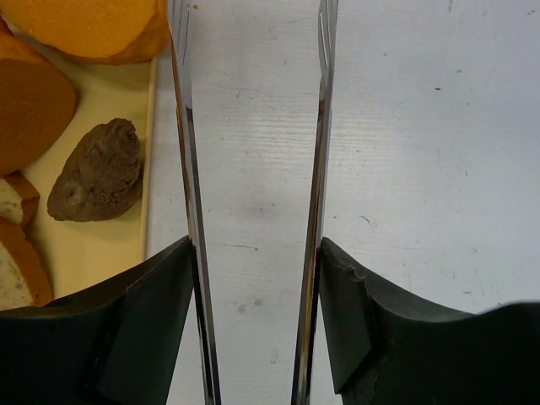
**Question:** Looking at the gripper, is the croissant seen at x=98, y=172 off to its left or its right?
**Answer:** I'd say left.

**Question:** What's the remaining forward stroke to the croissant seen at x=98, y=172?
**Answer:** Something like 7.4 centimetres.

